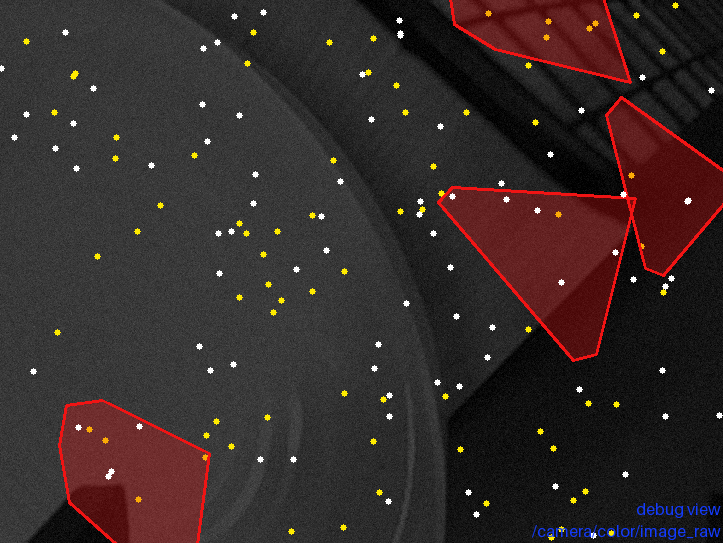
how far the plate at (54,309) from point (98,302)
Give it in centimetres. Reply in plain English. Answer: That's roughly 1.3 centimetres.
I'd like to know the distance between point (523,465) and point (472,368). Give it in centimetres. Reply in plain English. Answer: 20.5 centimetres or so.
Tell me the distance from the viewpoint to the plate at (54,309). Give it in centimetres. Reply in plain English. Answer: It's 23.6 centimetres away.
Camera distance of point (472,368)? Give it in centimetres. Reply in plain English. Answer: About 19.3 centimetres.
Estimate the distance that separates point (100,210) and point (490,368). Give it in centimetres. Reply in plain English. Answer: About 9.1 centimetres, straight-line.
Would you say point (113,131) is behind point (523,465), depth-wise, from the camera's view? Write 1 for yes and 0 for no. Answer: 0
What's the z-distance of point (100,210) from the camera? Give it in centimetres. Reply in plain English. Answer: It's 22.0 centimetres away.
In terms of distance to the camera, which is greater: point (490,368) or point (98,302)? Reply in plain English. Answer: That's point (98,302).
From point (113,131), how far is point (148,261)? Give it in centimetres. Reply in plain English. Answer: approx 2.9 centimetres
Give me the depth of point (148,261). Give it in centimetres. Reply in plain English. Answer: Roughly 21.9 centimetres.
